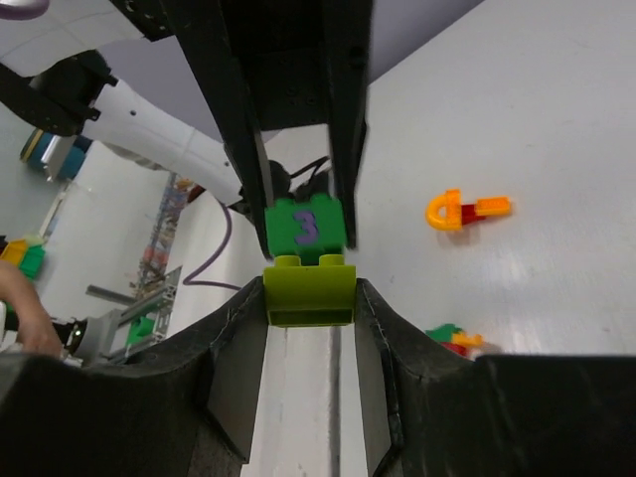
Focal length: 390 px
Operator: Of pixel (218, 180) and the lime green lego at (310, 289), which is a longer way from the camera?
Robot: Pixel (218, 180)
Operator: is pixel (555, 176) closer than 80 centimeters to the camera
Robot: Yes
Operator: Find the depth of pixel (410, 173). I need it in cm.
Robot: Around 53.2 centimeters
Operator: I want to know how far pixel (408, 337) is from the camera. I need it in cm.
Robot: Around 8.8 centimeters
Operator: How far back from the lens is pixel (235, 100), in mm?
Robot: Around 156 millimeters
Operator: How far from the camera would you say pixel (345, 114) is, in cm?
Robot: Around 15.9 centimeters
